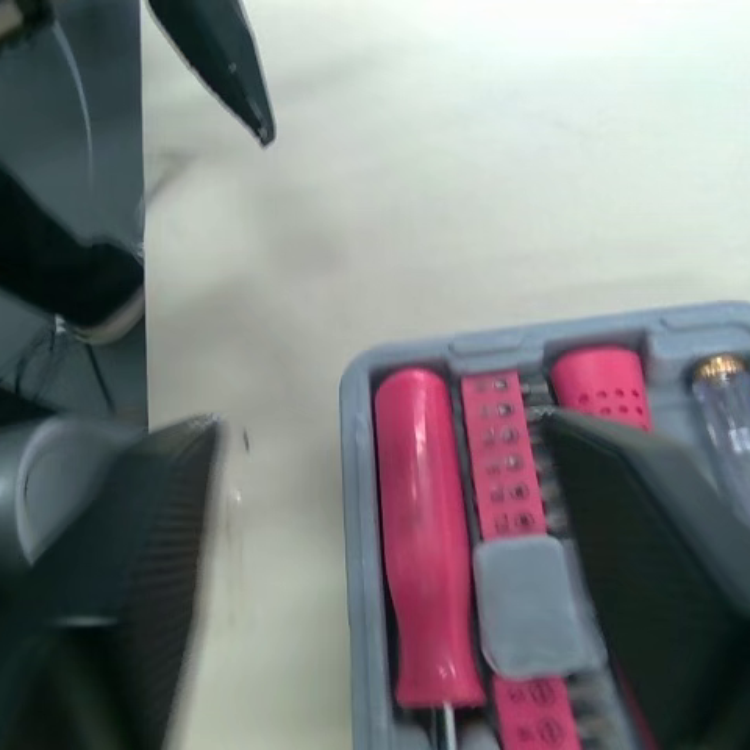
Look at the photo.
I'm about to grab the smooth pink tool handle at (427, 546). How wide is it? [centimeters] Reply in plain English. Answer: The smooth pink tool handle at (427, 546) measures 2.1 centimetres across.
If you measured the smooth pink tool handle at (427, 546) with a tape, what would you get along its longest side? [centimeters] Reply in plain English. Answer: The physical length of the smooth pink tool handle at (427, 546) comes to roughly 8.5 centimetres.
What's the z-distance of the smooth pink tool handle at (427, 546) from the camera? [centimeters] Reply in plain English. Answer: By my estimate, the smooth pink tool handle at (427, 546) is 15.5 centimetres from the camera.
